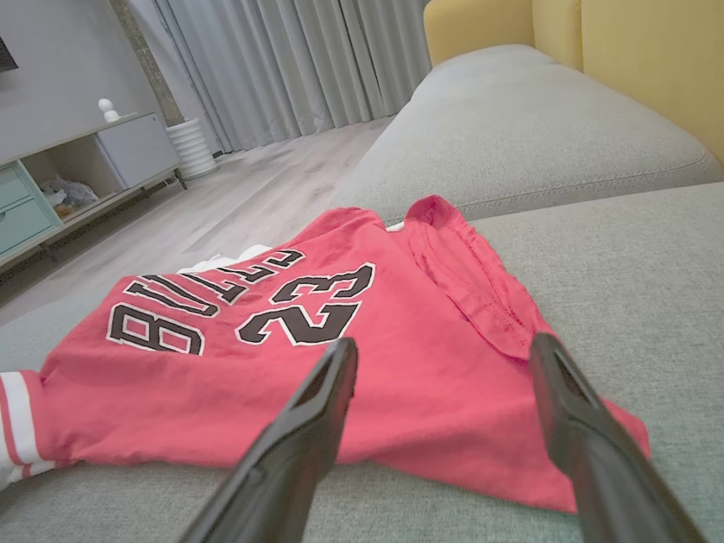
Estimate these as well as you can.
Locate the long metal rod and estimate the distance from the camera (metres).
I don't see the long metal rod anywhere in the frame.

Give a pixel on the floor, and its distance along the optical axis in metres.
264,195, 2.35 meters

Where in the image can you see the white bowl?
I can't find the white bowl in this picture.

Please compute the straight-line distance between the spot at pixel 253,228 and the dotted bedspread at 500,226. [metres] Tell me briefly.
I can't spot any dotted bedspread.

